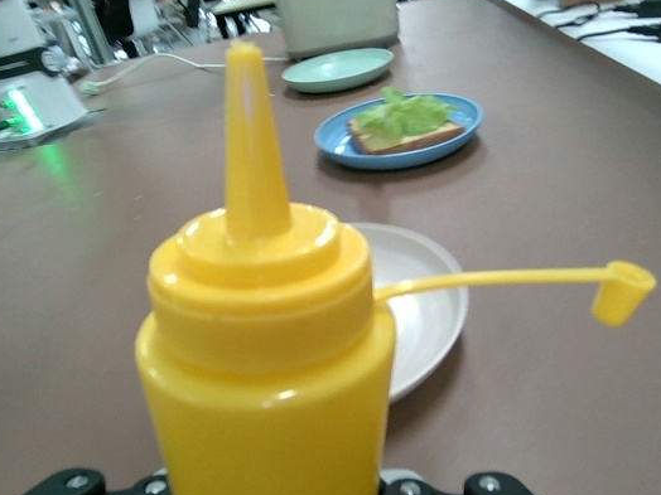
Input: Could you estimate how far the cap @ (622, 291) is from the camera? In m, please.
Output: About 0.127 m.
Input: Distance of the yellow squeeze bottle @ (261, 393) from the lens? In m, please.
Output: About 0.074 m.
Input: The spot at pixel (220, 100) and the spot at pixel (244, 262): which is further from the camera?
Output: The spot at pixel (220, 100).
